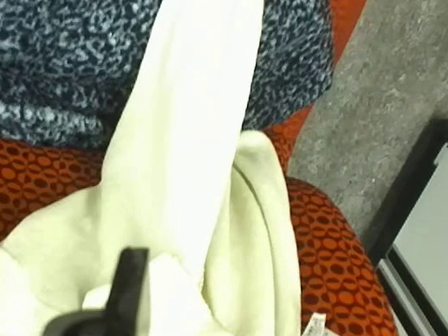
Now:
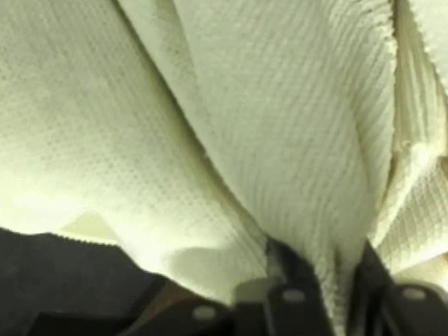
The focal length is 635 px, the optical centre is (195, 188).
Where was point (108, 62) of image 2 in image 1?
out of view
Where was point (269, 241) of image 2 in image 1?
moved
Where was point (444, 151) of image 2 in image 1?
out of view
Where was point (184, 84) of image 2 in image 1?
out of view
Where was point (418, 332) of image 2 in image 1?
on the gripper
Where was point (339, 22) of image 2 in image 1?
out of view
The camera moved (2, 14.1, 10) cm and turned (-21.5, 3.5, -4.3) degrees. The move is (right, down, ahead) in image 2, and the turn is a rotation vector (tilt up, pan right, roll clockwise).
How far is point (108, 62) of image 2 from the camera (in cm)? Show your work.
Match in image 1: out of view, so can't triangulate
Estimated depth ≈ 16.5 cm
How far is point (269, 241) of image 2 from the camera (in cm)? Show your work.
Match in image 1: it moved, so can't triangulate
Estimated depth ≈ 16.0 cm
